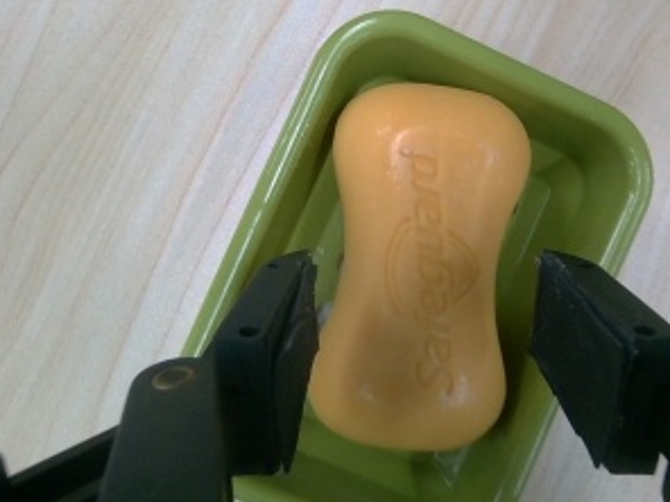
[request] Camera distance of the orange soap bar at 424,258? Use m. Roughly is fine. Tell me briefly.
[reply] Roughly 0.10 m from the viewpoint.
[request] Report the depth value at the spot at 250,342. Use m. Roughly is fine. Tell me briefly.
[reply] Depth: 0.07 m.
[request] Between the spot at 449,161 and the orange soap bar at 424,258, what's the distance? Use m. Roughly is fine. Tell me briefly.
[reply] Around 0.03 m, point to point.
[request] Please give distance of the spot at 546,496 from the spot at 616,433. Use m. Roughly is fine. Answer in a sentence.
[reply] The distance is about 0.10 m.
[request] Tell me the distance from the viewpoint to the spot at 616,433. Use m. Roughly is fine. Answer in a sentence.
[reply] The spot at 616,433 sits about 0.07 m away.
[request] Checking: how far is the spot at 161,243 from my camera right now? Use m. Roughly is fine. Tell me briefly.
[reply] About 0.16 m from the camera.
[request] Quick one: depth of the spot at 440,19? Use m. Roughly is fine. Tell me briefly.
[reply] Around 0.16 m.
